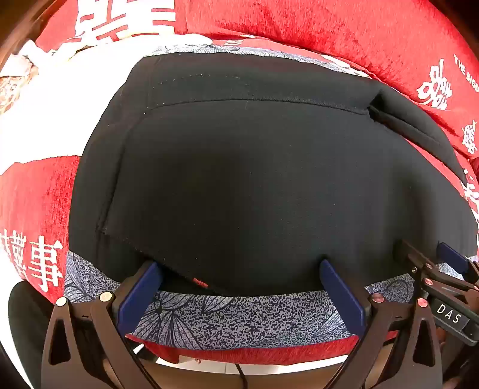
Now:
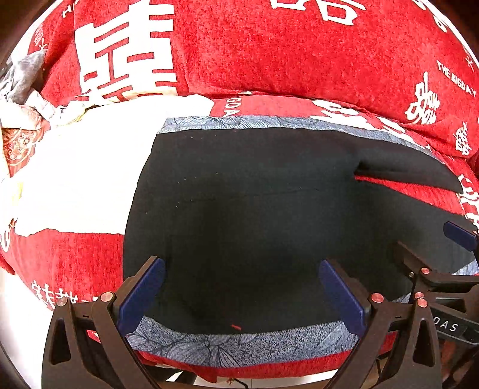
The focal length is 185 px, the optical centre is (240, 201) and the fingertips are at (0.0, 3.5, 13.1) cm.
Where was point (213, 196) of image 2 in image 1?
[193, 98]
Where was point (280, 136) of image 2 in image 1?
[283, 62]
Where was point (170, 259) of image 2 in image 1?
[118, 175]
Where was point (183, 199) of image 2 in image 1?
[155, 104]
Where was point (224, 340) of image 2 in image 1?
[181, 302]
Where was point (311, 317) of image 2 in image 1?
[314, 279]
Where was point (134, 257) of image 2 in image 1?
[84, 179]
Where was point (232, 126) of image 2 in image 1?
[228, 51]
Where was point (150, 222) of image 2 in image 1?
[110, 132]
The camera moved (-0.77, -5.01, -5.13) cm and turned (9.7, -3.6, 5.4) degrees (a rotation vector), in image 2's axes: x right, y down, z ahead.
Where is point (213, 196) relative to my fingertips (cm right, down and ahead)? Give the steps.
In image 1: (193, 98)
Lens distortion: too large to triangulate
Depth ≈ 20.6 cm
Right of the camera = (x − centre x) × depth ÷ focal length = (213 − 240) × 20.6 ÷ 185 = -3.0 cm
Down from the camera = (y − centre y) × depth ÷ focal length = (196 − 201) × 20.6 ÷ 185 = -0.6 cm
From the fingertips = (right, down, depth) − fingertips = (-3.0, -0.6, 20.6) − (0.0, 3.5, 13.1) = (-3.0, -4.1, 7.5) cm
Is that point where the fingertips would close? no
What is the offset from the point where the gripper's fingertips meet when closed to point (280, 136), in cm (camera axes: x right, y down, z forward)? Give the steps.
In image 1: (283, 62)
Lens distortion: too large to triangulate
Depth ≈ 25.3 cm
Right of the camera ≈ 5.8 cm
Down from the camera ≈ -9.5 cm
From the fingertips = (right, down, depth) − fingertips = (5.8, -9.5, 25.3) − (0.0, 3.5, 13.1) = (5.8, -13.0, 12.2) cm
Is that point where the fingertips would close? no
